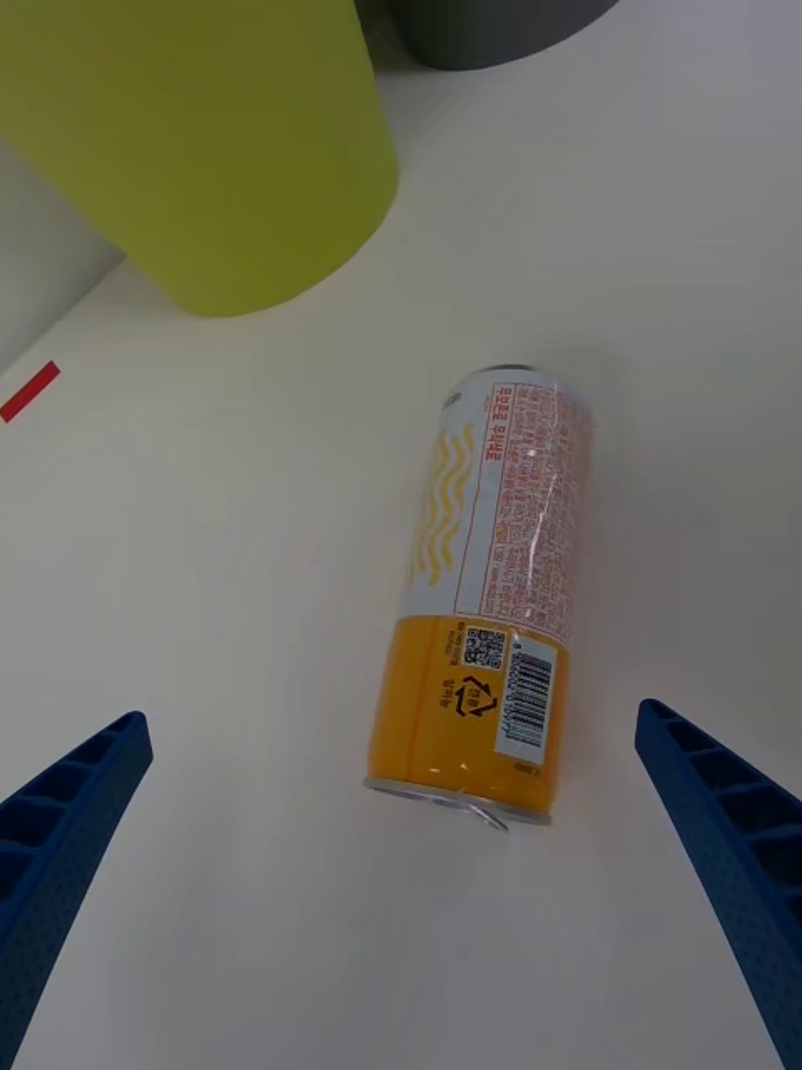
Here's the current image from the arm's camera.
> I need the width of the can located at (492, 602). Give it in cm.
4.8 cm
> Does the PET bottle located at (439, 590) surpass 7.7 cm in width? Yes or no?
I don't see the PET bottle anywhere in the frame.
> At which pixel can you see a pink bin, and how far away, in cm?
I don't see a pink bin.
